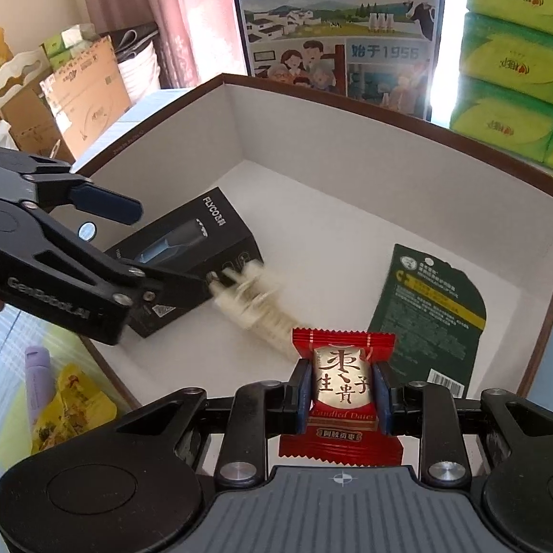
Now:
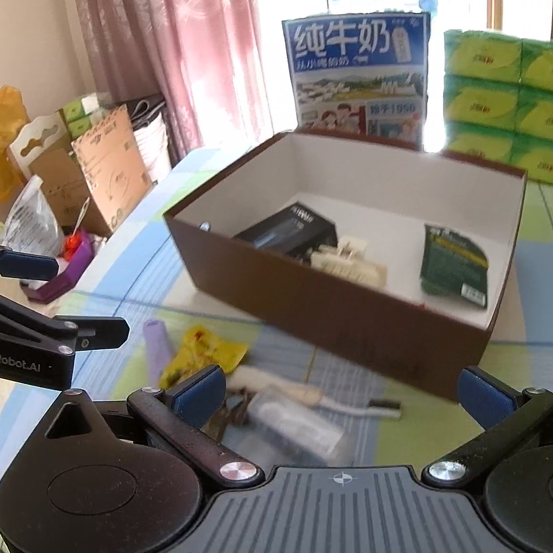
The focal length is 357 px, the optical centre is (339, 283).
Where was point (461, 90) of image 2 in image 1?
[489, 37]
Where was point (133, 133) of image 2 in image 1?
[117, 66]
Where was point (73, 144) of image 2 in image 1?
[42, 84]
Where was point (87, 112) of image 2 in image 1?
[68, 46]
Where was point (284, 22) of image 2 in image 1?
out of view
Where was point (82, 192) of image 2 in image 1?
[53, 134]
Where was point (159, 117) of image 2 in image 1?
[149, 47]
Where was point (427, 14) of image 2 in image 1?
out of view
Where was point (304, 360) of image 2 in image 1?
hidden
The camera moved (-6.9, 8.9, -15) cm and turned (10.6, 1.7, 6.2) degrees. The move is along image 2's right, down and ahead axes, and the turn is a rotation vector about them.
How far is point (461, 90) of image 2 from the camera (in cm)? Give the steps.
In image 1: (489, 37)
Lens distortion: too large to triangulate
Depth by eye ≈ 48.6 cm
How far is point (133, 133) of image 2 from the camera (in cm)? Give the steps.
In image 1: (117, 66)
Lens distortion: too large to triangulate
Depth by eye ≈ 114.5 cm
